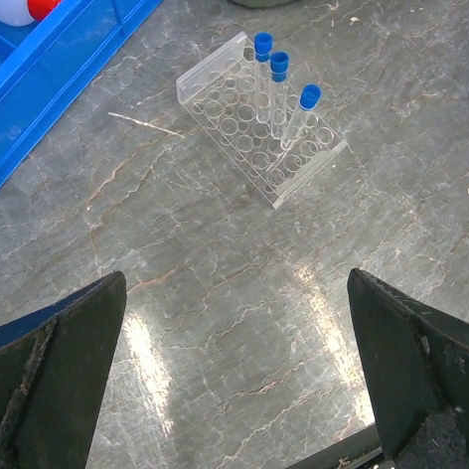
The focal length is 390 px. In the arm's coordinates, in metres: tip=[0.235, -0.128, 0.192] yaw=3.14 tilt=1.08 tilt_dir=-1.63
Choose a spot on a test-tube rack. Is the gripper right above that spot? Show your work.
Test-tube rack: at (217, 90)
Where the gripper would land: (218, 297)
Gap right in the image: about -0.003 m
Gap up in the image: about 0.177 m
Image right, in the arm's axes = (cos(yaw), sin(yaw)) = (cos(3.14), sin(3.14)) = (-1.000, 0.002)
Image up, in the arm's axes = (-sin(yaw), cos(yaw)) = (-0.002, -1.000)
Move = gap right * image right + gap up * image up = -0.003 * (-1.000, 0.002) + 0.177 * (-0.002, -1.000) = (0.003, -0.177) m
Goal = tip + move = (0.235, -0.128) + (0.003, -0.177) = (0.238, -0.305) m
Distance to move = sqrt(0.003^2 + (-0.177)^2) = 0.177 m
Lined up (within 0.02 m)? 0.177 >= 0.02, so no
